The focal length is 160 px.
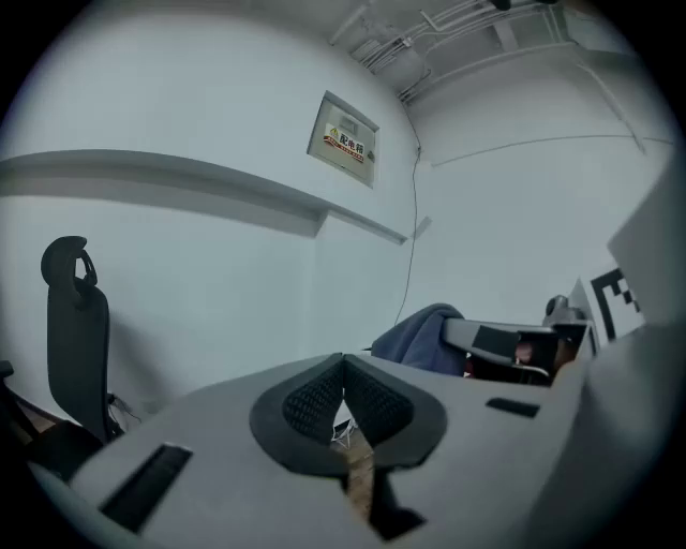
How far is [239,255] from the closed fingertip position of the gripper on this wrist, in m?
0.733

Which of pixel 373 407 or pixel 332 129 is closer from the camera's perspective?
pixel 373 407

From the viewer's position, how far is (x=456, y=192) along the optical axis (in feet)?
3.057

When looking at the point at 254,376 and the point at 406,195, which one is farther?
the point at 406,195

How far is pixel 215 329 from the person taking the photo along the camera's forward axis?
605mm

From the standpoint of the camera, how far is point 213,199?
561 millimetres

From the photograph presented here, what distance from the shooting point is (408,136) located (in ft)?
3.602

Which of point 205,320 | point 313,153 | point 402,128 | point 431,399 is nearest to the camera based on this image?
point 431,399

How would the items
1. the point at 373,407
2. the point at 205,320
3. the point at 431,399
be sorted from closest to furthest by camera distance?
1. the point at 431,399
2. the point at 373,407
3. the point at 205,320

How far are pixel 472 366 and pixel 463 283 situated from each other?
98.5 cm

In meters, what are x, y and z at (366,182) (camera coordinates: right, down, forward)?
(0.144, -0.562, 0.906)

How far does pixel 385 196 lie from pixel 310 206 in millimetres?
484

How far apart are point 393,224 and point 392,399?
3.485ft

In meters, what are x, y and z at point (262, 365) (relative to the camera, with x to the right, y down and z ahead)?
(-0.423, 0.478, 0.734)

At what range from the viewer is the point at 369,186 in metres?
0.923

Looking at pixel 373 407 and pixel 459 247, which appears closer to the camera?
pixel 373 407

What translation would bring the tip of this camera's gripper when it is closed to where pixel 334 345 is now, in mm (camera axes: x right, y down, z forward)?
(-51, 355, 769)

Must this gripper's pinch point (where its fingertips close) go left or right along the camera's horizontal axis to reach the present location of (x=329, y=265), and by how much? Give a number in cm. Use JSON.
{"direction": "left", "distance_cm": 7.4}

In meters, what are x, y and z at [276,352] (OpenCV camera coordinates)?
(-0.355, 0.416, 0.779)

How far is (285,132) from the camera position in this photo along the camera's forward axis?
0.558m

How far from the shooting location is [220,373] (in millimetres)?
607

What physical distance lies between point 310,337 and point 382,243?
0.723 metres

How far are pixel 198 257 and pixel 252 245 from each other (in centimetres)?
24.4

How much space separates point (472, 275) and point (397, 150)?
3.381 feet

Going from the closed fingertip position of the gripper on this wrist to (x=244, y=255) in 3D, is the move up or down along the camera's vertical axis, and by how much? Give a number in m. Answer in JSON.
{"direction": "up", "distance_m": 0.139}

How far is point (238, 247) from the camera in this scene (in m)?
0.649

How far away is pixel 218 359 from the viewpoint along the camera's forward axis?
0.606 m
